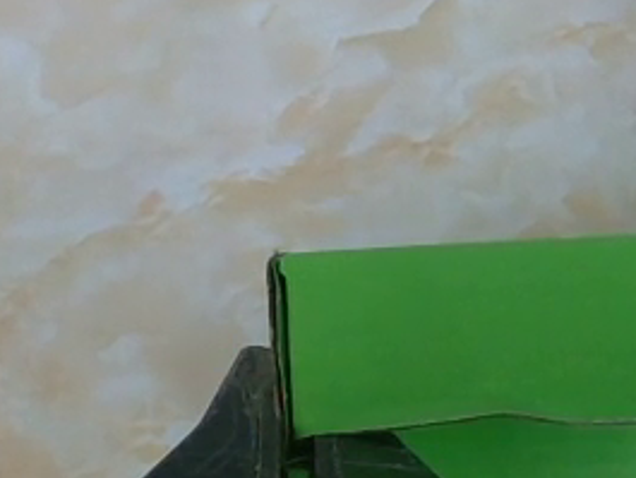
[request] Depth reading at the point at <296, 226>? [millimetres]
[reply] 202mm
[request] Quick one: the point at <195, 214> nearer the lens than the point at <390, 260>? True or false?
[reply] false
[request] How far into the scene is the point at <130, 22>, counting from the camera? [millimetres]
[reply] 223mm
